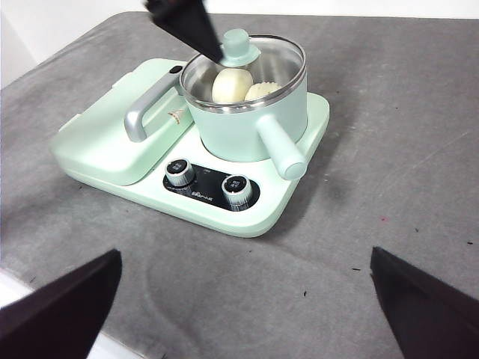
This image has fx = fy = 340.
Input: Suppose you trimmed away the left half of the picture. Would most of the grey cloth at <390, 182> remain?
Output: Yes
Input: If a hook dragged the grey cloth at <390, 182> horizontally until it reached the nearer side edge of the picture, would it move right or left?
Output: Right
